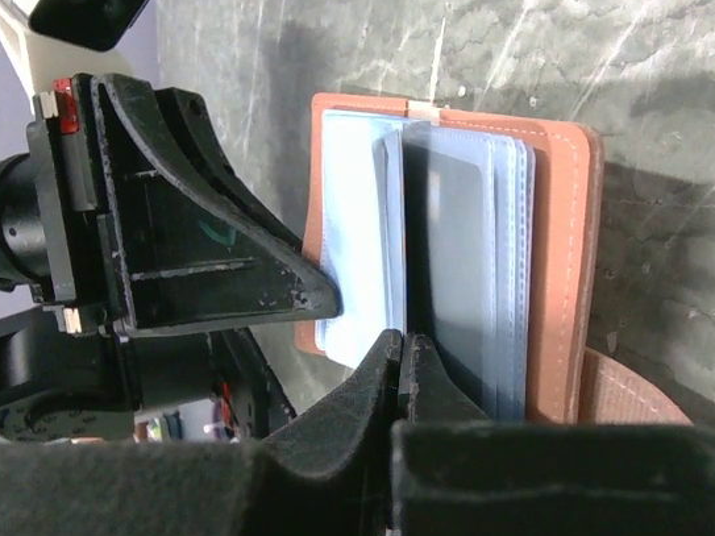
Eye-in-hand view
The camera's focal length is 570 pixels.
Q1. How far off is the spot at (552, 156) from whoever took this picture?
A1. 0.099 m.

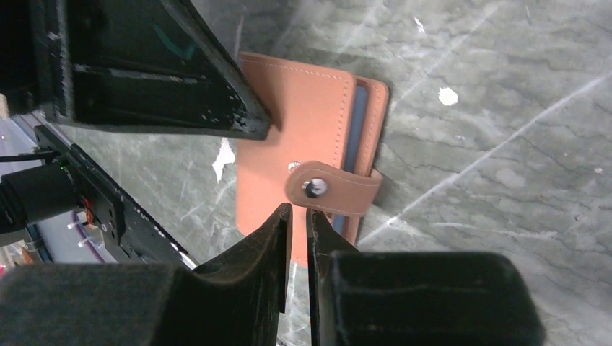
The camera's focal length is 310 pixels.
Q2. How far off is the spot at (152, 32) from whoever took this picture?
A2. 0.121 m.

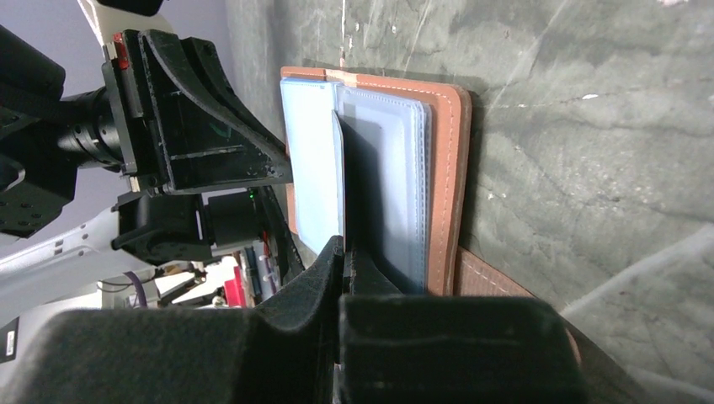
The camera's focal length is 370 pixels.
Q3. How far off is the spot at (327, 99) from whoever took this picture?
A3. 0.154 m.

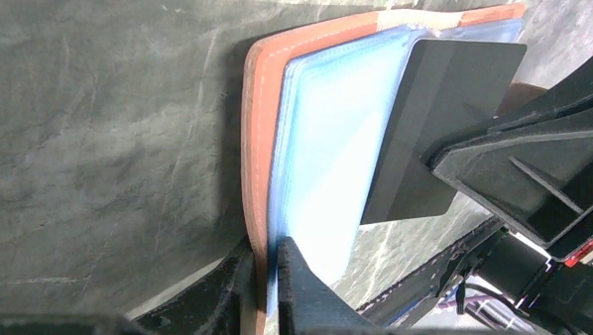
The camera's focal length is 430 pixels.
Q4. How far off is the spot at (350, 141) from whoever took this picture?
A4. 0.148 m.

